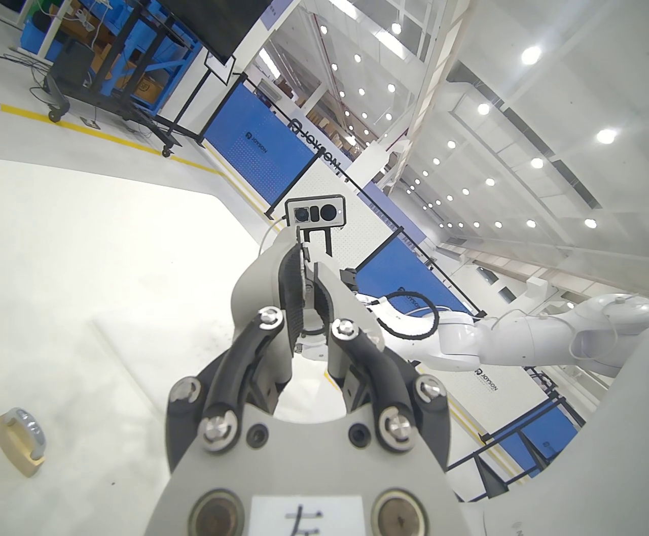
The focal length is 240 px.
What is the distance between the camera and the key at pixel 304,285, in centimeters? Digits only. 12.7
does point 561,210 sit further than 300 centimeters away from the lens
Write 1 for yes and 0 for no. 1
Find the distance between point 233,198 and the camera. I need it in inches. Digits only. 114.9
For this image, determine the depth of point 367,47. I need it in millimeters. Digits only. 4220
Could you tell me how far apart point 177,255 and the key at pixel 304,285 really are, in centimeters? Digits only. 41.2
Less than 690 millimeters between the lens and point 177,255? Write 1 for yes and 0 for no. 1
